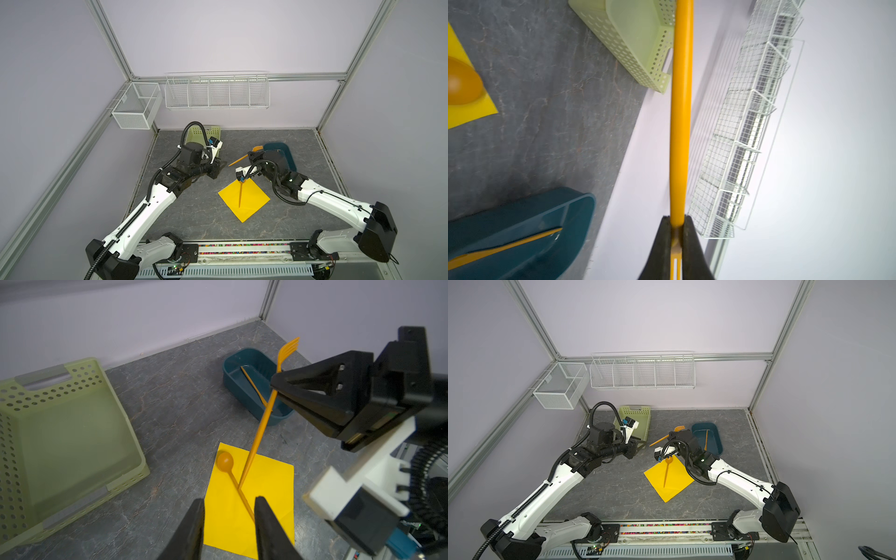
**Question:** Estimate how far from the lens the orange fork at (680,121) is.
**Answer:** about 2.5 inches

**Question:** Estimate how far from the lens the point at (652,30) is.
**Answer:** about 18.1 inches

**Question:** Estimate how far from the lens the point at (829,180) is.
**Answer:** about 17.0 inches

**Question:** Estimate how far from the lens the point at (550,91) is.
**Answer:** about 9.8 inches

**Question:** Estimate how far from the lens the point at (760,212) is.
**Answer:** about 18.0 inches

**Question:** Estimate how far from the lens the point at (600,33) is.
**Answer:** about 10.8 inches

